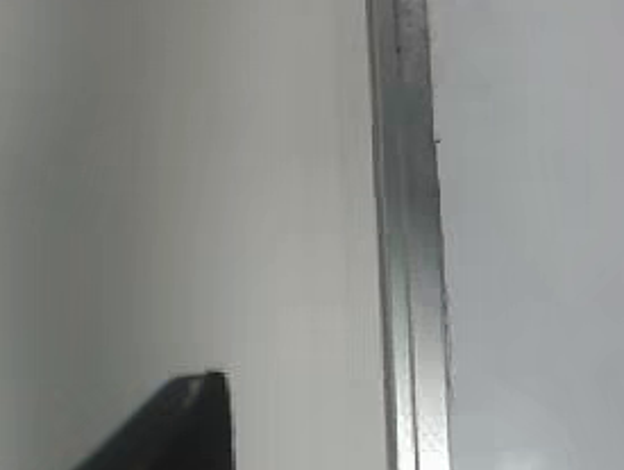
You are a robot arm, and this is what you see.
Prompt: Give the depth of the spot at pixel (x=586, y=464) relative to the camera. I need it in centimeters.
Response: I'd estimate 33.9cm.

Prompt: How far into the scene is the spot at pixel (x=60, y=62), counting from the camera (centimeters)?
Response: About 35.3cm from the camera.

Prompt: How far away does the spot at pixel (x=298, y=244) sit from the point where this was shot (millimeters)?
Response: It's 348mm away.

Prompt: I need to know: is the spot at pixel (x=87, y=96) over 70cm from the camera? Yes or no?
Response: No

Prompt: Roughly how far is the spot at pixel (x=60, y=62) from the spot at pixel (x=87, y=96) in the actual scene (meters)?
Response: Straight line: 0.014m.

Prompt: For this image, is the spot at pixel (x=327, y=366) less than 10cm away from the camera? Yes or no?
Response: No

